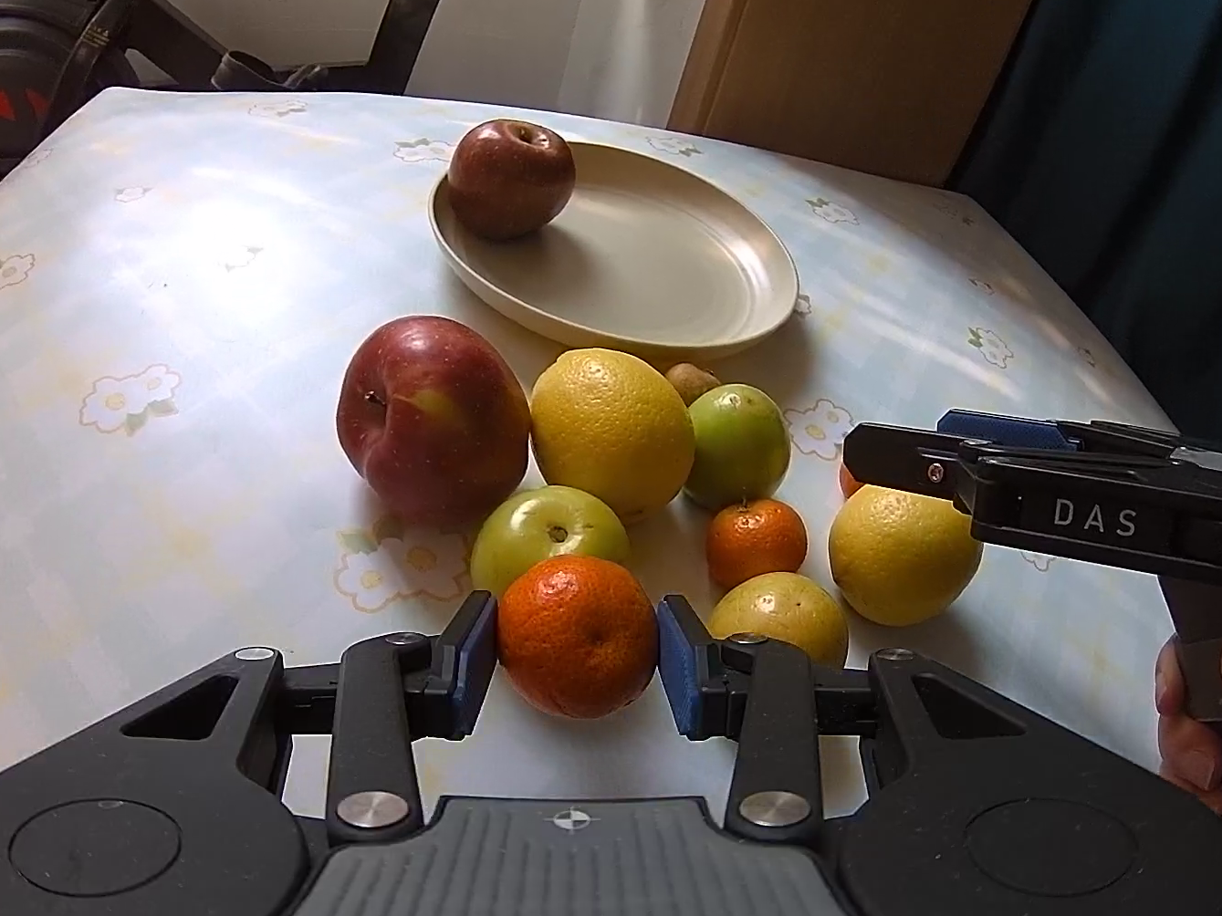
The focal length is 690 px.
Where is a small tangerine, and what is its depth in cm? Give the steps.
Pixel: (756, 545)
Endpoints: (705, 554), (805, 528)
Apparent size = sqrt((805 - 705)^2 + (554 - 528)^2) = 103 px
Actual size ≈ 3.6 cm
Depth = focal length * actual size / apparent size = 690 * 3.6 / 103 = 24.1 cm
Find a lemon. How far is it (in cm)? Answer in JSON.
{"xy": [902, 554], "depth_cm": 21.0}
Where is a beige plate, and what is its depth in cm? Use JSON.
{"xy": [677, 312], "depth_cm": 33.7}
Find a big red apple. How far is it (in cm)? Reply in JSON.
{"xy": [430, 431], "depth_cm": 19.4}
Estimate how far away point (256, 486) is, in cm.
22.3
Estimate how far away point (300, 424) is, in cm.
24.5
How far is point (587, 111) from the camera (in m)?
0.92
